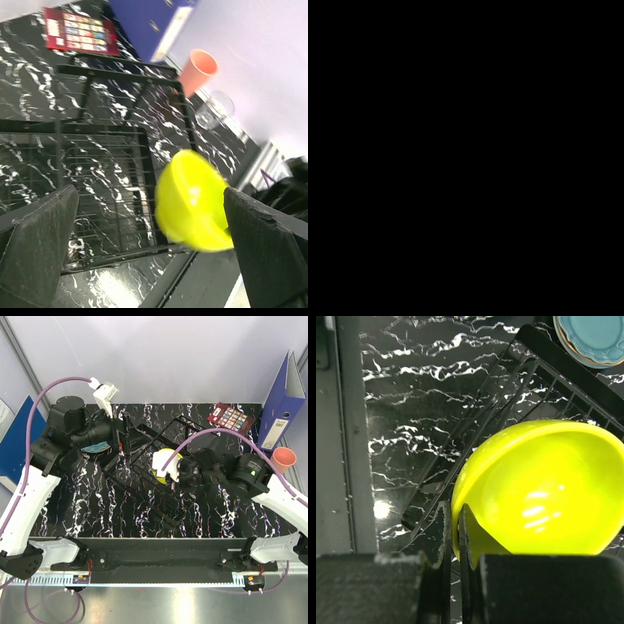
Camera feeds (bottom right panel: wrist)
**Judging by depth only, is the surface at (x=538, y=439) nearer to the viewer than the grey rail at (x=347, y=444)? Return a boolean.**
True

**Does the gap between the lens and the surface at (x=463, y=495) exceed 3 in? Return a boolean.**
True

**How far are the surface at (x=599, y=453) and the teal scalloped plate at (x=598, y=338) from each other (inches)?**
19.8 in

**Is the separation between the surface at (x=593, y=553) and the camera under 4 in? Return a boolean.**
False

**Depth reading at the teal scalloped plate at (x=598, y=338) (inches)?**
21.0 in

**I need to know which is nearer the camera, the surface at (x=538, y=567) or the surface at (x=599, y=453).**
The surface at (x=538, y=567)

**What's the z-distance of the surface at (x=390, y=532) from the camera (inches)?**
16.7 in

